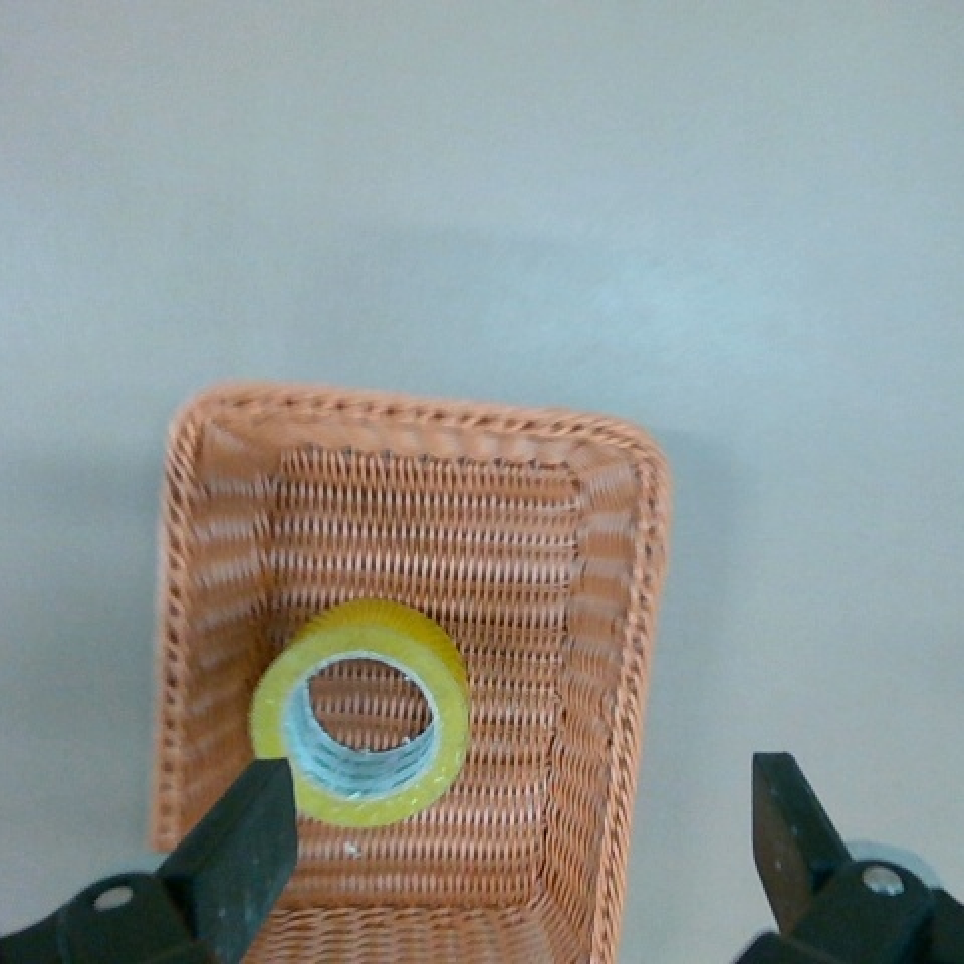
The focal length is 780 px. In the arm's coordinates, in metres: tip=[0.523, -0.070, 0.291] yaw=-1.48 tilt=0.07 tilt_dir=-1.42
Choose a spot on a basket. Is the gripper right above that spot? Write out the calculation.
Basket: at (515, 523)
Going straight down, the gripper lands at: (515, 537)
Gap right in the image ≈ 0.000 m
Gap up in the image ≈ 0.008 m
Image right, in the arm's axes = (cos(yaw), sin(yaw)) = (cos(-1.48), sin(-1.48)) = (0.091, -0.996)
Image up, in the arm's axes = (-sin(yaw), cos(yaw)) = (0.996, 0.091)
Move = gap right * image right + gap up * image up = 0.000 * (0.091, -0.996) + 0.008 * (0.996, 0.091) = (0.008, 0.001) m
Target = tip + move = (0.523, -0.070) + (0.008, 0.001) = (0.531, -0.069) m
Distance to move = sqrt(0.008^2 + 0.001^2) = 0.008 m
Lined up (within 0.02 m)? 0.008 < 0.02, so yes
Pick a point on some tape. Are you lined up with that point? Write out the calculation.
Tape: at (350, 788)
Going straight down, the gripper lands at: (515, 537)
Gap right in the image ≈ -0.090 m
Gap up in the image ≈ -0.127 m
Image right, in the arm's axes = (cos(yaw), sin(yaw)) = (cos(-1.48), sin(-1.48)) = (0.091, -0.996)
Image up, in the arm's axes = (-sin(yaw), cos(yaw)) = (0.996, 0.091)
Move = gap right * image right + gap up * image up = -0.090 * (0.091, -0.996) + (-0.127) * (0.996, 0.091) = (-0.135, 0.078) m
Target = tip + move = (0.523, -0.070) + (-0.135, 0.078) = (0.388, 0.008) m
Distance to move = sqrt((-0.135)^2 + 0.078^2) = 0.156 m
Lined up (within 0.02 m)? 0.156 >= 0.02, so no
